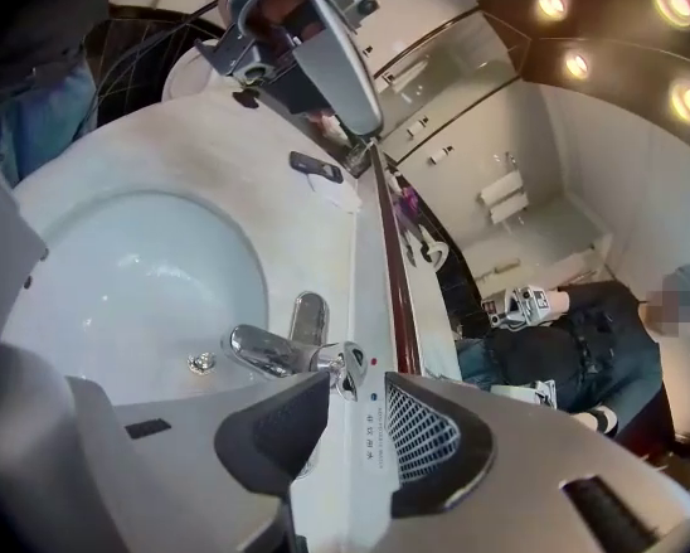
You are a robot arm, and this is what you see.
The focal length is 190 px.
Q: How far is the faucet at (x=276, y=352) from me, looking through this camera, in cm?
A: Approx. 16.6 cm.
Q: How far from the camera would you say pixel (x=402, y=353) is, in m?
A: Approx. 0.246 m.
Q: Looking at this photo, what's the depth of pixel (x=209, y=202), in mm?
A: Approx. 278 mm.
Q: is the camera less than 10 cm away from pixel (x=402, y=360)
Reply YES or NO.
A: NO.
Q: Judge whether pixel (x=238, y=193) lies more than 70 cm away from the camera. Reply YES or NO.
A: NO.
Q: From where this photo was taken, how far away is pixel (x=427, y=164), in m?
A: Approx. 1.177 m.
